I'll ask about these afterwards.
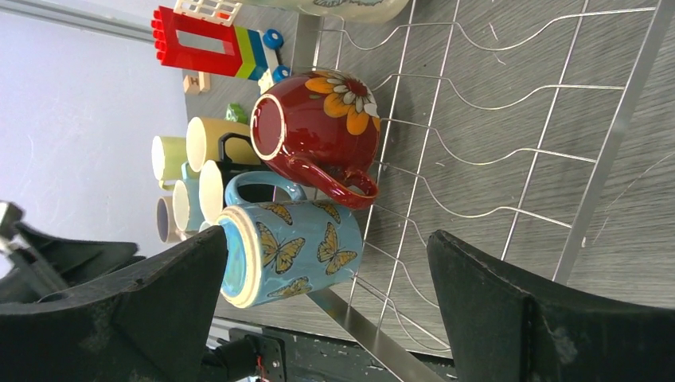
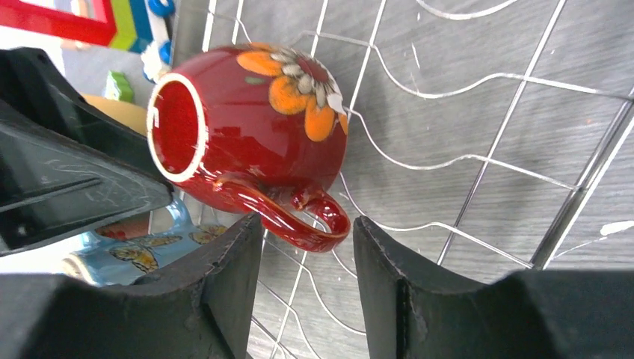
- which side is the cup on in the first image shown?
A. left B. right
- A
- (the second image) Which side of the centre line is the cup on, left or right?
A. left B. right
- A
